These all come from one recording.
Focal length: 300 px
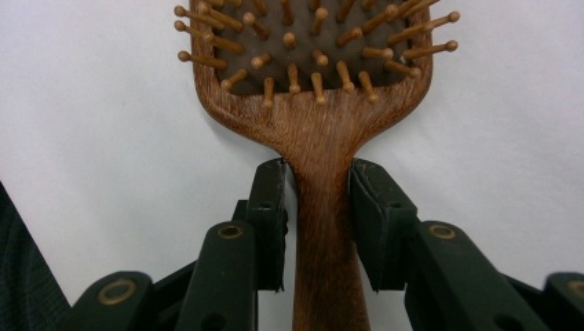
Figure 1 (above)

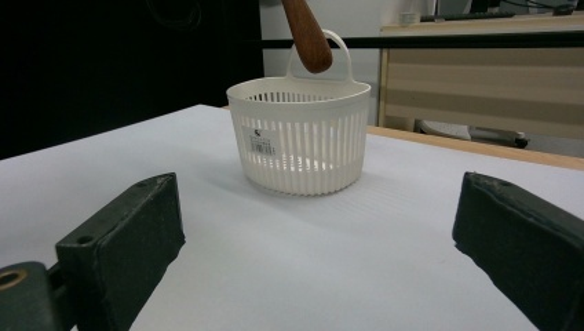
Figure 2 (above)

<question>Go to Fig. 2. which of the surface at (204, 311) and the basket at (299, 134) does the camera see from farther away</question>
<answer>The basket at (299, 134)</answer>
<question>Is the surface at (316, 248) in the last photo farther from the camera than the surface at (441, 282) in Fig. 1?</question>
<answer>Yep</answer>
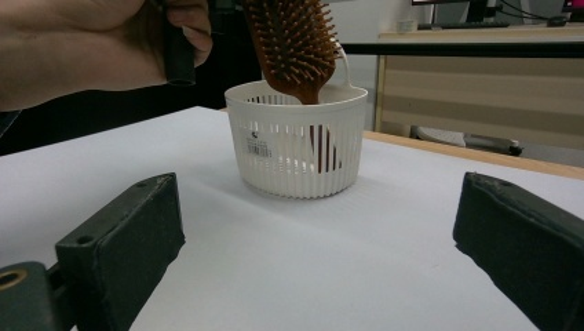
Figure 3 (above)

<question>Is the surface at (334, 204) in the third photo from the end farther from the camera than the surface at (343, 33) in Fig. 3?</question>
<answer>Nope</answer>
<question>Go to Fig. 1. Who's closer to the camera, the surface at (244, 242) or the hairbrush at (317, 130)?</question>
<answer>The surface at (244, 242)</answer>
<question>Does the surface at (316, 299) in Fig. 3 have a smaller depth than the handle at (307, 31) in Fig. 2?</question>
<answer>Yep</answer>
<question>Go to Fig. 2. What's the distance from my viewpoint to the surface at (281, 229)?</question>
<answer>26.7 centimeters</answer>
